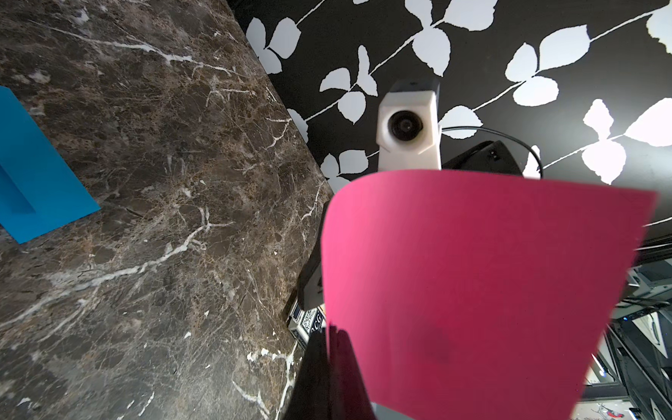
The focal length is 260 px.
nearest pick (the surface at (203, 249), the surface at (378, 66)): The surface at (203, 249)
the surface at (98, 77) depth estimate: 279 mm
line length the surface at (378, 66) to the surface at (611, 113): 525 mm
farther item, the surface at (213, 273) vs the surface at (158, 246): The surface at (213, 273)
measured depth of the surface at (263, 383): 335 mm
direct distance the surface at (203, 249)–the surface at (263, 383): 176 mm
